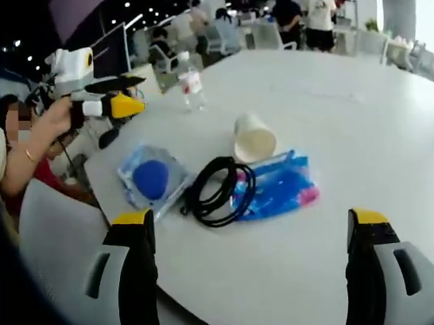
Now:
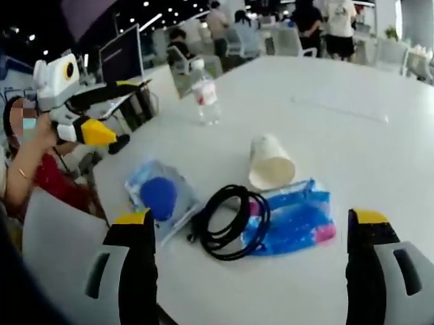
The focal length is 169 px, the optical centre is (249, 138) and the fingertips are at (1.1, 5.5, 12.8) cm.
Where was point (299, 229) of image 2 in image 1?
[283, 193]
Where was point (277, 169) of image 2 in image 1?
[259, 140]
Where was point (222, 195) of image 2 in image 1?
[211, 169]
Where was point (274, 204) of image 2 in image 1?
[259, 172]
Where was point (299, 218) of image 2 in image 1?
[281, 182]
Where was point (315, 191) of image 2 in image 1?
[294, 158]
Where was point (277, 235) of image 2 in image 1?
[263, 199]
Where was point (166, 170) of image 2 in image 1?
[157, 152]
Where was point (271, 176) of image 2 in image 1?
[254, 147]
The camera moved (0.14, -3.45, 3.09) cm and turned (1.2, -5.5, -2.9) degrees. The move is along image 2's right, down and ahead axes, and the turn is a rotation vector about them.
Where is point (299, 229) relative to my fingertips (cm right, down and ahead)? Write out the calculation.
In image 1: (283, 193)
Lens distortion: too large to triangulate
Depth by eye: about 18.7 cm
Right of the camera: about 6.3 cm
Down from the camera: about 11.7 cm
From the fingertips = (right, down, depth) - fingertips = (6.3, 11.7, 18.7) - (1.1, 5.5, 12.8) = (5.2, 6.2, 5.9) cm
Would closing now pinch that exact spot? no
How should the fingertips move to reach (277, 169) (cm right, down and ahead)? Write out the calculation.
In image 1: (259, 140)
Lens distortion: small
Without the rotation = (259, 140) rotated by (-1.2, 5.5, 2.9) degrees = (275, 145)
Parallax in y = 145 - 169 = -24 px
Pixels from centre = 145 - 138 = 7 px
Depth = (focal length * move down - pixels from centre * move ahead) / parallax = (169 * (-3.45) - 7 * 3.09) / (-24) = (-583.05 - 21.63) / (-24) = -604.68 / (-24) = 25.2 cm
Right of the camera: about 4.2 cm
Down from the camera: about 4.8 cm
From the fingertips = (right, down, depth) - fingertips = (4.2, 4.8, 25.2) - (1.1, 5.5, 12.8) = (3.1, -0.7, 12.4) cm
Would closing now pinch that exact spot? no
